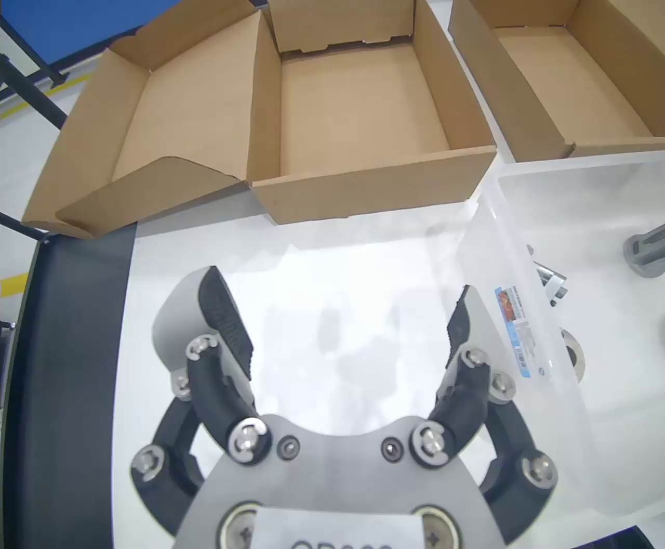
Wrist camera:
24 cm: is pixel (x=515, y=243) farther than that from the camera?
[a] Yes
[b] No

b

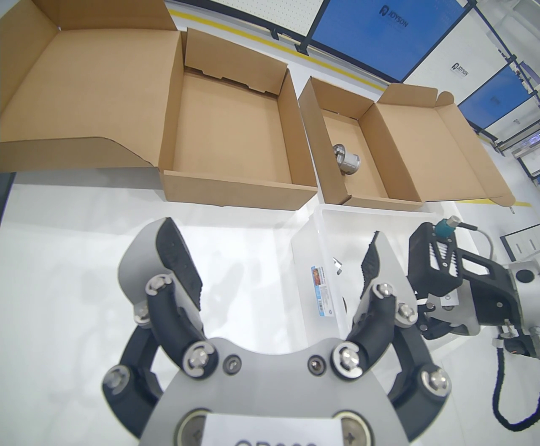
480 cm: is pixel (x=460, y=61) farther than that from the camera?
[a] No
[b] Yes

a

